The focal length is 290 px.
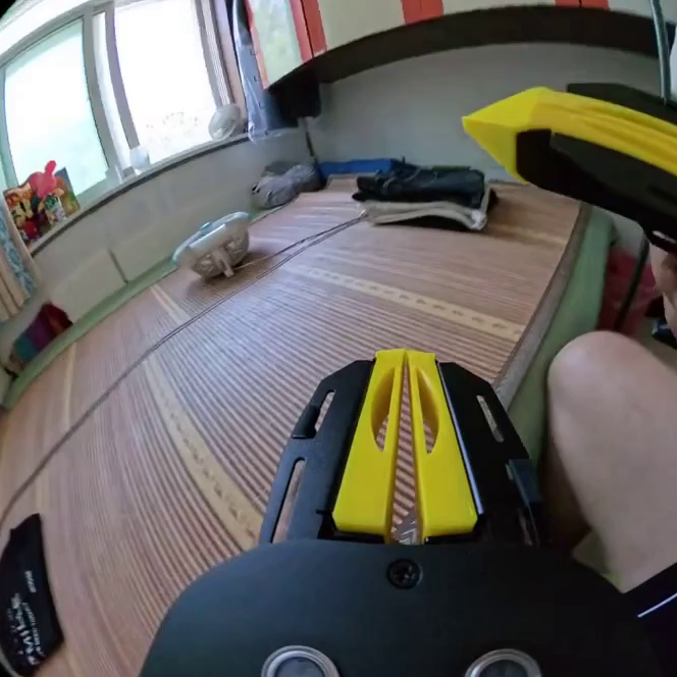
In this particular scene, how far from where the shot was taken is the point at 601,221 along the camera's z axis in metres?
0.782

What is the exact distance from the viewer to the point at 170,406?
0.599m

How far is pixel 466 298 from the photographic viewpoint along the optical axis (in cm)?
59.4

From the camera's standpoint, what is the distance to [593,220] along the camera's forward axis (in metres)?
0.772

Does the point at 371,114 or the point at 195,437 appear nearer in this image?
the point at 195,437

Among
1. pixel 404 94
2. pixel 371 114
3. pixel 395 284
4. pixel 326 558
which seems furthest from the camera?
pixel 371 114

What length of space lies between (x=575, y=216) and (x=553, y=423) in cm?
93.7

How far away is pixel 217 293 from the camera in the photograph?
40.31 inches

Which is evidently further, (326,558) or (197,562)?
(197,562)

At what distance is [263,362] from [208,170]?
1995 mm

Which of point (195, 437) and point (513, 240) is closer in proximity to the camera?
point (195, 437)

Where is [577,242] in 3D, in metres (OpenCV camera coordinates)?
(0.737, -0.324, 0.672)

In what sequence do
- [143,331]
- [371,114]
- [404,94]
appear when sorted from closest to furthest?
1. [143,331]
2. [404,94]
3. [371,114]

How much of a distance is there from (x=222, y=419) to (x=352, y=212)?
3.711 ft

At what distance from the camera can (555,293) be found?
52.2 centimetres

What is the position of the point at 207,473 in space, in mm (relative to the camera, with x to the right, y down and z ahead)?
(-233, 223, 440)

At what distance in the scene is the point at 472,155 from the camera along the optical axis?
1.413m

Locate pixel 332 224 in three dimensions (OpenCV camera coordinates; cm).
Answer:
(-3.7, -50.7, 124.3)

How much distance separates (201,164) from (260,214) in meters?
0.658

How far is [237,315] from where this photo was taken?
32.55 inches

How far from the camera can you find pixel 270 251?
1205mm

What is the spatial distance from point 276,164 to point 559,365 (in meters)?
2.447

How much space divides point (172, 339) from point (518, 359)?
93.4 cm
